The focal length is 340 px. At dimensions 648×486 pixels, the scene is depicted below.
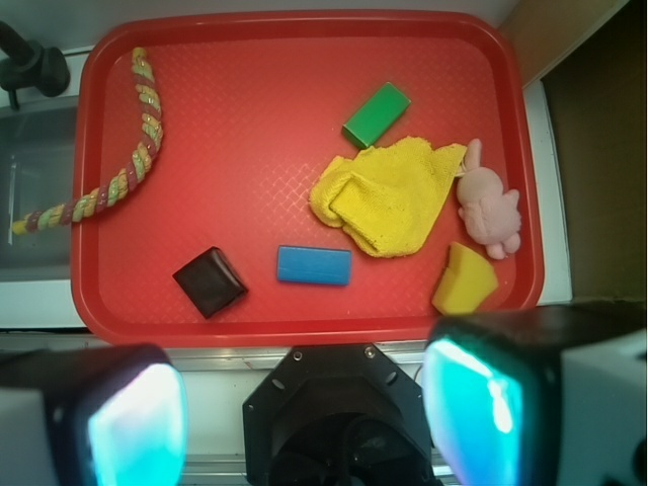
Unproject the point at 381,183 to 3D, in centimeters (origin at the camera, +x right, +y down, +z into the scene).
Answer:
(6.4, -5.6, 29.2)

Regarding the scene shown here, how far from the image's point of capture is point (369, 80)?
31.6 cm

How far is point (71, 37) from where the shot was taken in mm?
309

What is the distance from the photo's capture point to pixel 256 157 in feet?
1.012

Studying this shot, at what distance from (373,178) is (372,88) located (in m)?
0.095

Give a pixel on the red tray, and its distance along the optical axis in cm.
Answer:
(305, 326), 28.9 cm

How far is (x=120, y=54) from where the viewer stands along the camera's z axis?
0.310m

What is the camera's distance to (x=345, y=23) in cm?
30.9

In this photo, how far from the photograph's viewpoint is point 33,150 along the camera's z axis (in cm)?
31.1

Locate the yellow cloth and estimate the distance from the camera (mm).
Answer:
[390,197], 287 mm

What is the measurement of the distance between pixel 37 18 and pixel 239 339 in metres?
0.360

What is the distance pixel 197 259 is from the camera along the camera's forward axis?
0.281m

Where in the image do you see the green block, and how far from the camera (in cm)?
(375, 113), 30.1 cm

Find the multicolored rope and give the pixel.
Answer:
[130,167]

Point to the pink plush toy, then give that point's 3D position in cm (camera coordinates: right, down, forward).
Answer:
(488, 208), at (15.9, -3.5, 28.9)

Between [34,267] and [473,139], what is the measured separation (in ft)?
1.441

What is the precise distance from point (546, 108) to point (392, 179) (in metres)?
0.195

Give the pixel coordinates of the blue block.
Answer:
(315,265)

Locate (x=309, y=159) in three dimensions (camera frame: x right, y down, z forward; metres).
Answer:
(0.001, -0.082, 0.309)

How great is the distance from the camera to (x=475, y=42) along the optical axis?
31.8 centimetres
